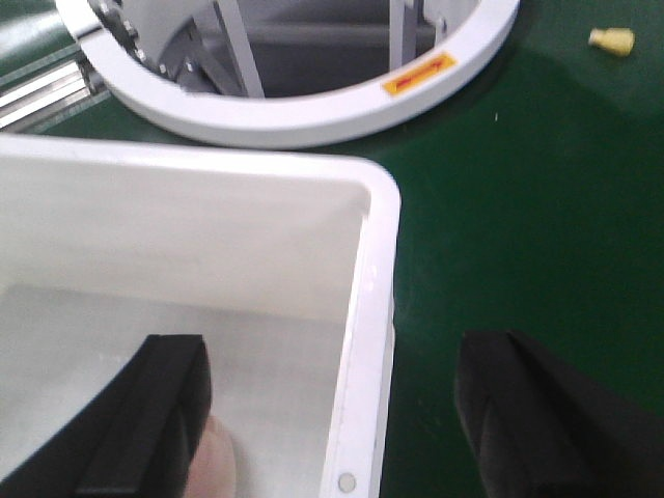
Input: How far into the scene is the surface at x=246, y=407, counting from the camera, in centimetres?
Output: 39.8 cm.
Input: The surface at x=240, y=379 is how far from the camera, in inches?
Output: 16.1 in.
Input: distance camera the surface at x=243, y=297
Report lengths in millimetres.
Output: 400 mm.
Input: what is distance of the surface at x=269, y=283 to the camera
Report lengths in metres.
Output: 0.367 m.
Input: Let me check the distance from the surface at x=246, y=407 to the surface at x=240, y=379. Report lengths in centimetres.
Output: 2.2 cm.
